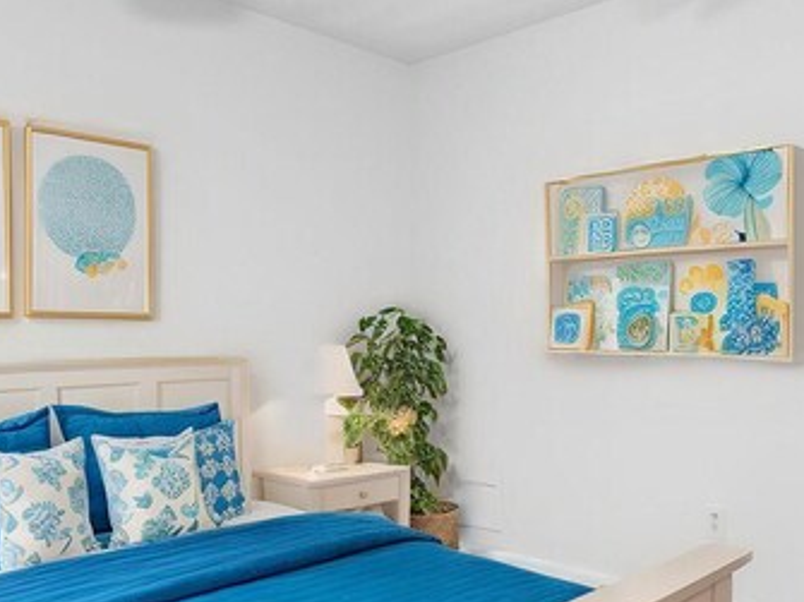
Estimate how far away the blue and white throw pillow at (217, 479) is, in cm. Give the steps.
Edge pixels: (211, 424), (227, 523)
Physical span ≈ 36.3 cm
Apparent span = √((227 - 211)² + (523 - 424)²) = 100 px
Focal length ≈ 870 px
Depth = focal length × physical span / apparent span = 870 × 36.3 / 100 = 315.8 cm
